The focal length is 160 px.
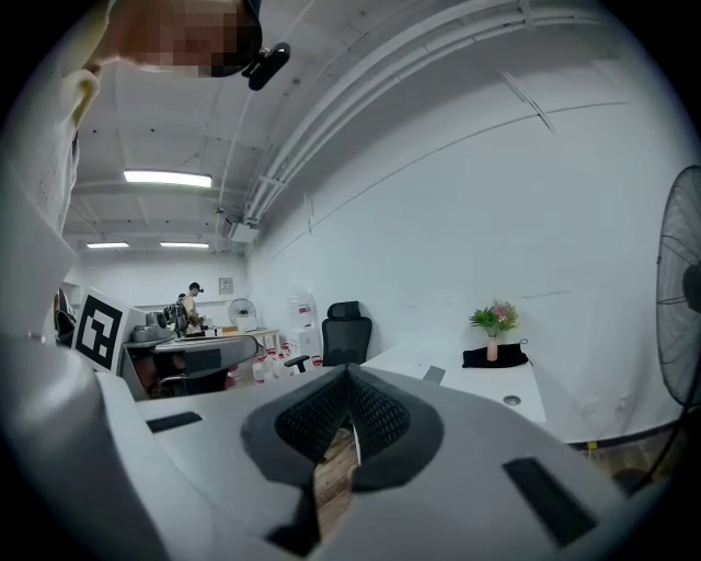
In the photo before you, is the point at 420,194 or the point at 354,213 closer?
the point at 420,194

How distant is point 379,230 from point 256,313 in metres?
4.053

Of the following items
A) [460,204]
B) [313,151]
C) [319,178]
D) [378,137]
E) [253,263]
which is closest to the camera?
[460,204]

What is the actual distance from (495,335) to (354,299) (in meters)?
1.109

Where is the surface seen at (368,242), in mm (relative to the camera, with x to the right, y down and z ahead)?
(155, -351, 1380)

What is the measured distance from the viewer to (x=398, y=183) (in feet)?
3.763

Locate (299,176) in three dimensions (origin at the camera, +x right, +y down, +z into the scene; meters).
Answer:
(-0.804, -1.695, 2.295)

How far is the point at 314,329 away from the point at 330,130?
209.9cm

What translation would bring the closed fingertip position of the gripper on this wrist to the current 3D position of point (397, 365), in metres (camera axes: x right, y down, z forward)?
(0.271, 0.408, 0.756)

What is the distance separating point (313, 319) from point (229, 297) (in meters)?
4.153

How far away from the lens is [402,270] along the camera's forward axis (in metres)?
1.166

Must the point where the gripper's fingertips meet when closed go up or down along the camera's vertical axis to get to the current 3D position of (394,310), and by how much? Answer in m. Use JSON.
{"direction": "down", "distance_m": 0.149}

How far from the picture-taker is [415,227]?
107.8cm

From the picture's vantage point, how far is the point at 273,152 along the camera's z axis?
6.098ft

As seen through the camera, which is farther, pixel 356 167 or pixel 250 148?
pixel 250 148

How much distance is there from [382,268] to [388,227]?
0.331 m

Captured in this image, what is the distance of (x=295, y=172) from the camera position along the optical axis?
1651 millimetres

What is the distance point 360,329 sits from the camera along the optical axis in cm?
134.4

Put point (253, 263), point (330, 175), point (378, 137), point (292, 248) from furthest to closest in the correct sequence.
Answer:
point (253, 263), point (292, 248), point (330, 175), point (378, 137)

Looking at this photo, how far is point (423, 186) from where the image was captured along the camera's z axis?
1.009 m

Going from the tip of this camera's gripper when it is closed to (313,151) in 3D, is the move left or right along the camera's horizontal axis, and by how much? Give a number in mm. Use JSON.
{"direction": "left", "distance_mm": 362}

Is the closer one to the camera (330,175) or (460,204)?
(460,204)

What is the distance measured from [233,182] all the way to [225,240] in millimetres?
2166

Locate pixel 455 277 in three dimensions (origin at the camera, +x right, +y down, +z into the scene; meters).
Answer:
(0.637, -0.037, 0.909)

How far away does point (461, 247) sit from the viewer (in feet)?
2.863

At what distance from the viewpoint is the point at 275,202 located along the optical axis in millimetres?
3022

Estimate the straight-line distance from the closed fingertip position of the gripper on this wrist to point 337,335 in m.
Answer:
1.393
